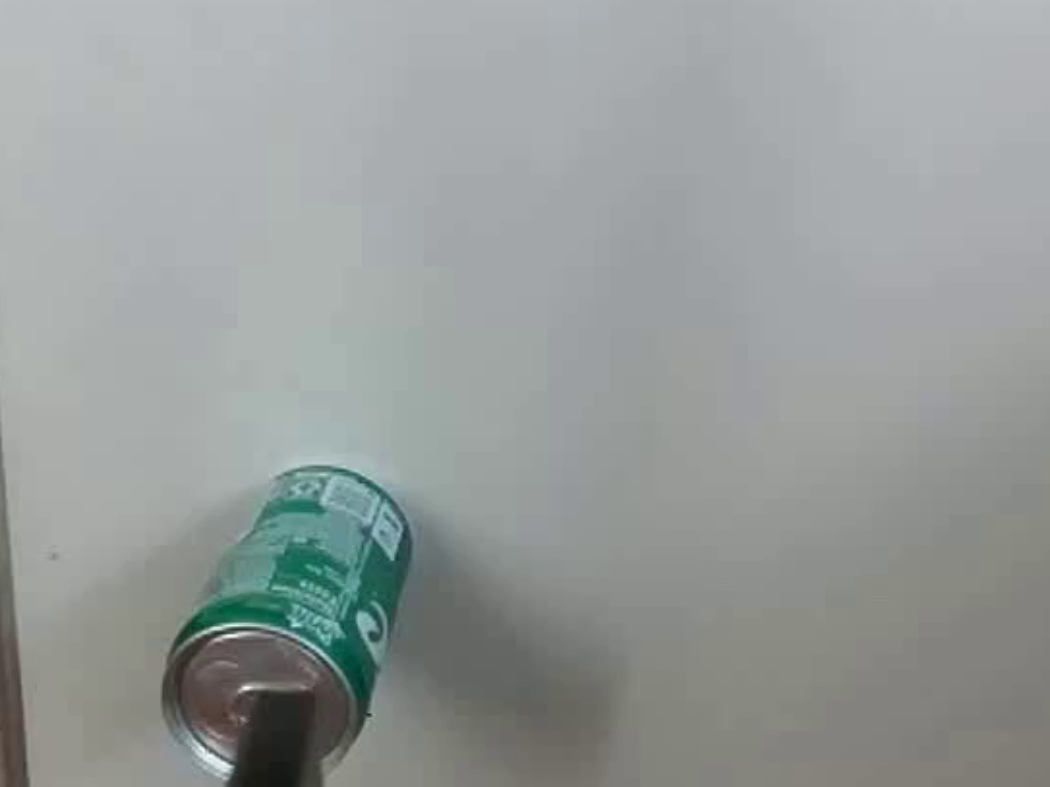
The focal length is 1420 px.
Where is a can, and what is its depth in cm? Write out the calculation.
Pixel: (291, 623)
Edges: (207, 582), (380, 669)
Apparent size = √((380 - 207)² + (669 - 582)²) = 194 px
Real size ≈ 5.4 cm
Distance = focal length · real size / apparent size = 1420 · 5.4 / 194 = 39.5 cm
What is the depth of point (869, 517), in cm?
44.4
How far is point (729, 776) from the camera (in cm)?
50.0
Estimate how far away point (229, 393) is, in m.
0.451
